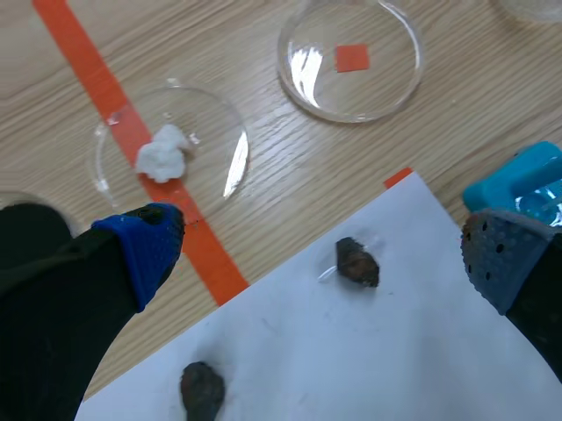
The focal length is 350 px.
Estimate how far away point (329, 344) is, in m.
0.180
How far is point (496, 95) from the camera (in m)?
0.217
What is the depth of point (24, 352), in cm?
5.9
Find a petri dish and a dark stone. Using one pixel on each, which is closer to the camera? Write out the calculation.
Petri dish: pixel (349, 57), depth ≈ 22.3 cm
Dark stone: pixel (356, 261), depth ≈ 17.2 cm
Comparison: 17.2 < 22.3
Closer to the camera: dark stone
